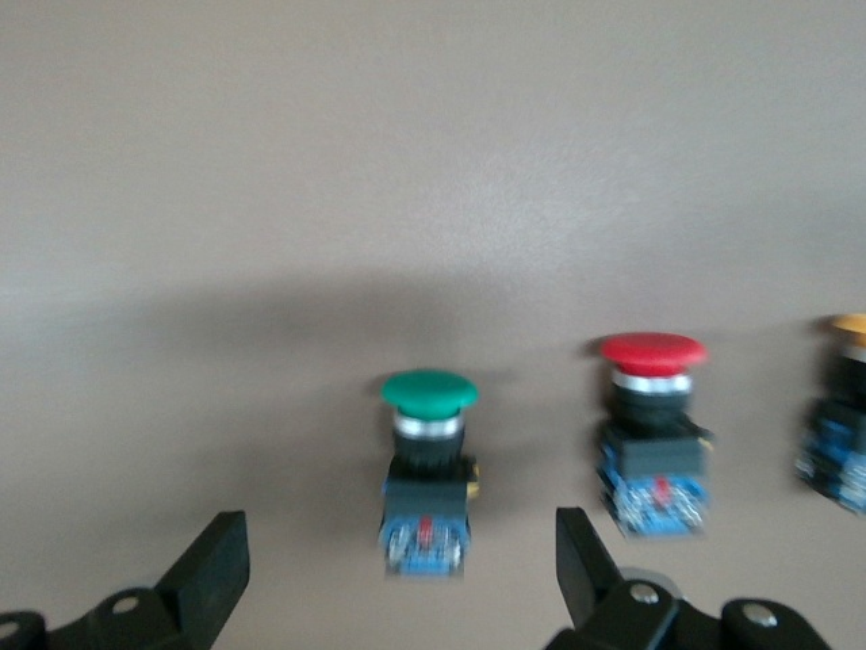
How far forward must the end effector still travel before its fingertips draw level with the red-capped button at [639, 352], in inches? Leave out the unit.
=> 1.6
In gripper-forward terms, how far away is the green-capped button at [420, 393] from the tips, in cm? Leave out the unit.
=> 4.1
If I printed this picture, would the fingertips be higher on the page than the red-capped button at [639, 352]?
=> no
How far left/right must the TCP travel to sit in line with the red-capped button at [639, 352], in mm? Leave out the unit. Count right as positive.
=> 89
